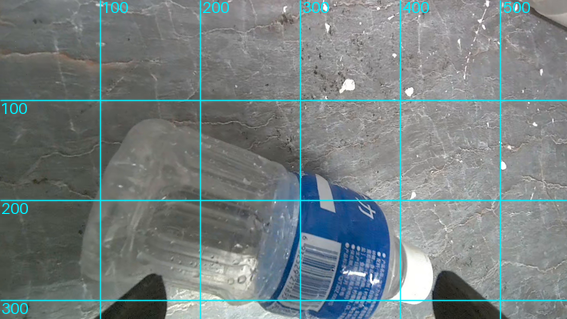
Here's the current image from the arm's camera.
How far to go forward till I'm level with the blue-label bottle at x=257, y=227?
19 mm.
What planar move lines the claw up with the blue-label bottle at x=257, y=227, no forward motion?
Left: 17 mm, up: 11 mm.
